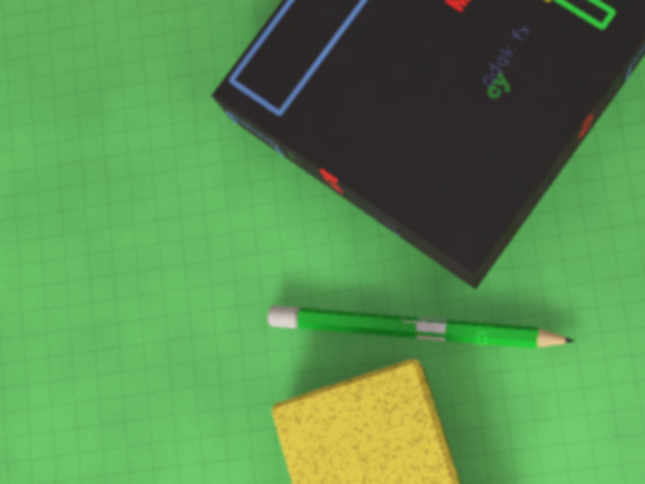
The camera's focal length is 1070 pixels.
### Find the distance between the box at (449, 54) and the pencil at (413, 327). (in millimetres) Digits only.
105

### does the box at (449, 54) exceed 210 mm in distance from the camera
Yes

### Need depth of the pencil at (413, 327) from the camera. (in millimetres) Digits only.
412

